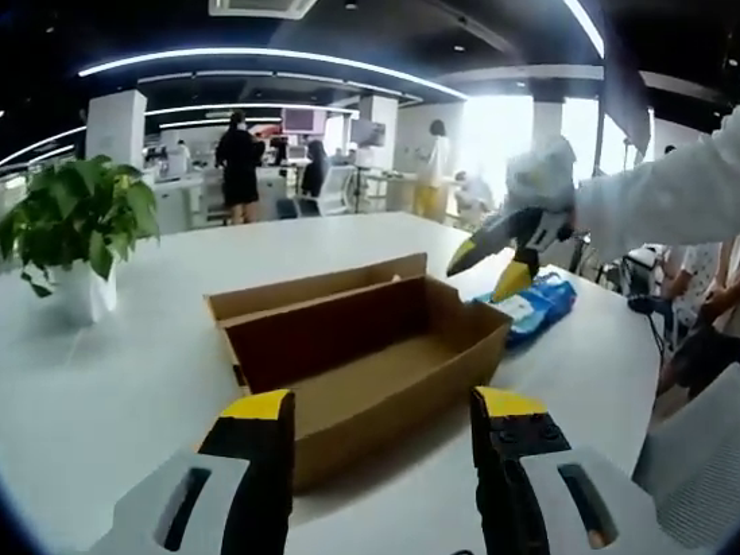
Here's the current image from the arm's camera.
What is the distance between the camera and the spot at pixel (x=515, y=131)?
4116 millimetres or so.
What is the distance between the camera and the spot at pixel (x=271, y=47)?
2926 millimetres or so.
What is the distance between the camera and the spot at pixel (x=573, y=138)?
3295 millimetres or so.
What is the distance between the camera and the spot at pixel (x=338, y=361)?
354 millimetres or so.
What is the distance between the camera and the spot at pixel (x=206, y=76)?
3481 millimetres or so.
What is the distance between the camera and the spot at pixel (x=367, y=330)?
377 millimetres or so.
